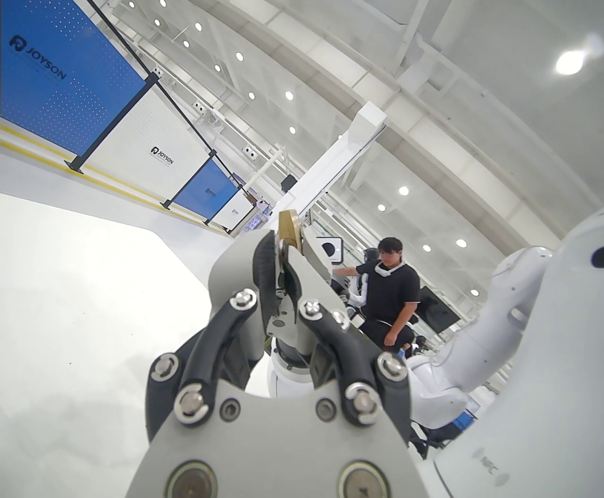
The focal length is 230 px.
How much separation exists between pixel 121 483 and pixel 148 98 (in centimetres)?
277.1

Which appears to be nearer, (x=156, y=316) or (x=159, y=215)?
(x=156, y=316)

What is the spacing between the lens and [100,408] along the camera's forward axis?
0.223 meters

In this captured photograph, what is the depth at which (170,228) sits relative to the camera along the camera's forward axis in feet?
9.312

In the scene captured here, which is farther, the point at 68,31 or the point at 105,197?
the point at 105,197

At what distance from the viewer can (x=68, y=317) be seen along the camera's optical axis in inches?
10.82

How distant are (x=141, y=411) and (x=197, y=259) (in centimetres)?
268.7

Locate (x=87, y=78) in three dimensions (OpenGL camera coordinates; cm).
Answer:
(-151.9, 132.8, -156.6)

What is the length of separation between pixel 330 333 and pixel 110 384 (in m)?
0.308

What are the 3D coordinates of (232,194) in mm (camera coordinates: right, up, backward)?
(-1091, 1168, -4601)

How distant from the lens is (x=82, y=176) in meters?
1.981

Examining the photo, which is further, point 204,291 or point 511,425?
point 204,291

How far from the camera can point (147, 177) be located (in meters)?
2.756

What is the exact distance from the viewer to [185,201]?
3.653 meters

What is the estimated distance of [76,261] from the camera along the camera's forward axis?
36.0 cm

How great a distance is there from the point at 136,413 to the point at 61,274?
23.4 cm

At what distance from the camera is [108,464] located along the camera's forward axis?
18.7cm

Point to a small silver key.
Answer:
(282, 251)
